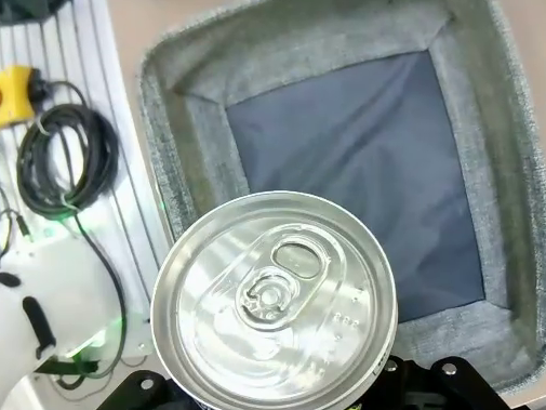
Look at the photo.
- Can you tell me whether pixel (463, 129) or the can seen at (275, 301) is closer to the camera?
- The can seen at (275, 301)
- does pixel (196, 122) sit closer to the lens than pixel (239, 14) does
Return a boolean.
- False
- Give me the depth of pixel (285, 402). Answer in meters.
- Approx. 0.081m
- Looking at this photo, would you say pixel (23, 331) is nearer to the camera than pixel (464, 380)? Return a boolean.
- False
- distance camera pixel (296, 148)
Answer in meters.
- Approx. 0.293m
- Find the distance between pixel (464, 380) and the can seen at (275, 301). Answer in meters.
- Approx. 0.059m
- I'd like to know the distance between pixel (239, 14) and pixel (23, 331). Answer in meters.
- Approx. 0.341m
